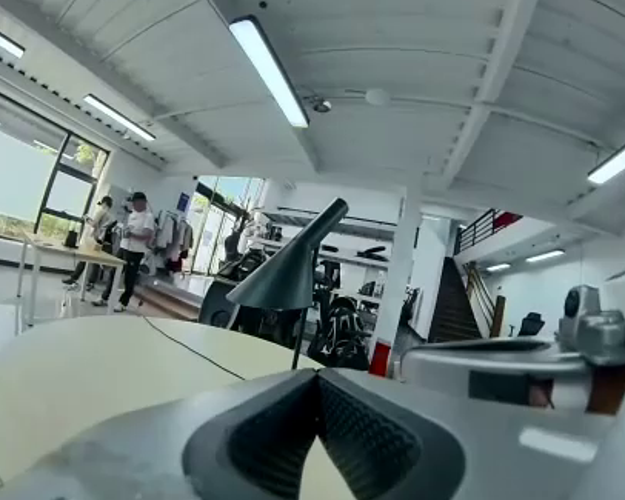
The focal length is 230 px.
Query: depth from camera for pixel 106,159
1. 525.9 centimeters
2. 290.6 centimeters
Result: 2
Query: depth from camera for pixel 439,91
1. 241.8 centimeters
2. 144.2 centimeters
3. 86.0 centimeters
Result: 2
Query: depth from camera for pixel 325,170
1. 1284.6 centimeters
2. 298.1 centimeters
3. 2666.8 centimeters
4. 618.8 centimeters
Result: 2
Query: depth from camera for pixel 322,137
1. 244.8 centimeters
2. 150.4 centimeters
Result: 1
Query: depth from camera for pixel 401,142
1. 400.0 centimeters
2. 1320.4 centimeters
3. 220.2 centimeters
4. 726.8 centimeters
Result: 3
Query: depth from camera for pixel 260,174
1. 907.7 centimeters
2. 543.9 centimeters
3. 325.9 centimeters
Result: 3
